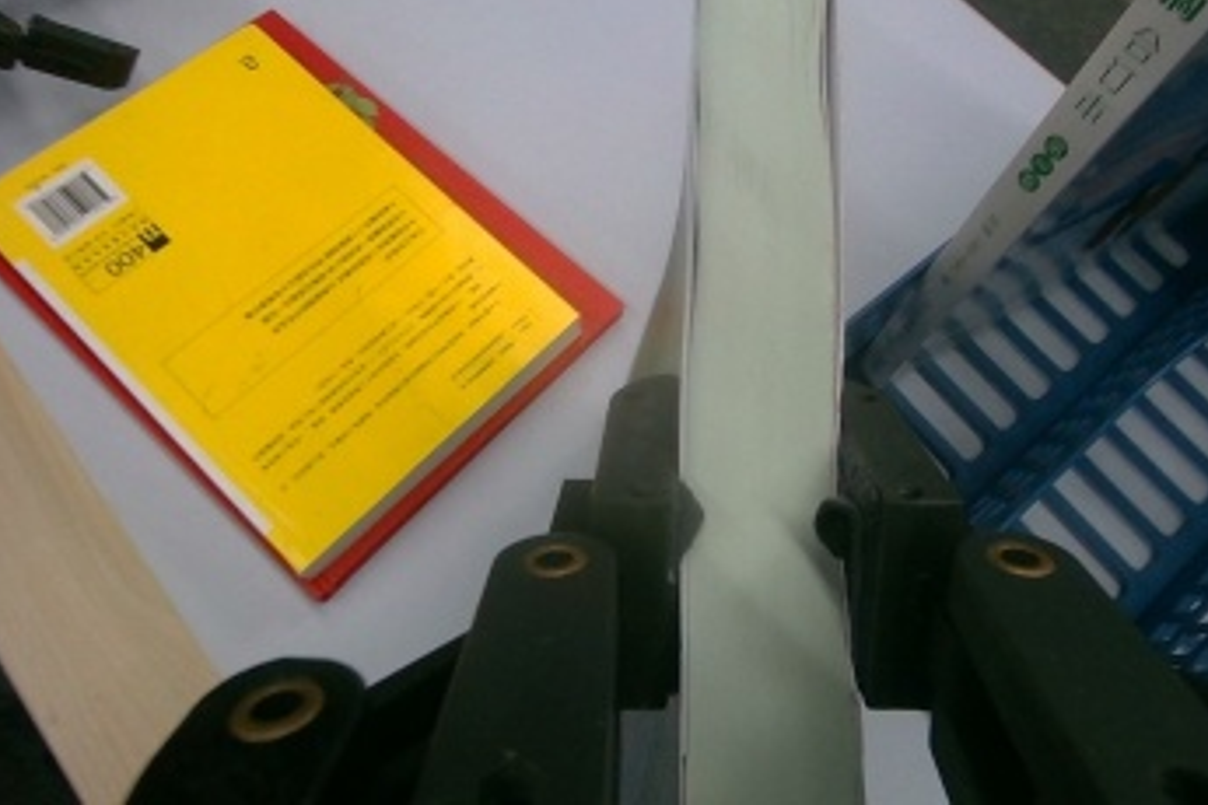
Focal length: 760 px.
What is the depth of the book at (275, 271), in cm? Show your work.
Real size ≈ 17.0 cm
Edges: (136, 408), (416, 134)
Size in the image = √((416 - 136)² + (408 - 134)²) = 392 px
Depth = focal length × real size / size in the image = 760 × 17.0 / 392 = 33.0 cm
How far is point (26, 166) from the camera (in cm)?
32.2
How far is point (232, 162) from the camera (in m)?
0.330
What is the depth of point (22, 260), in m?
0.308
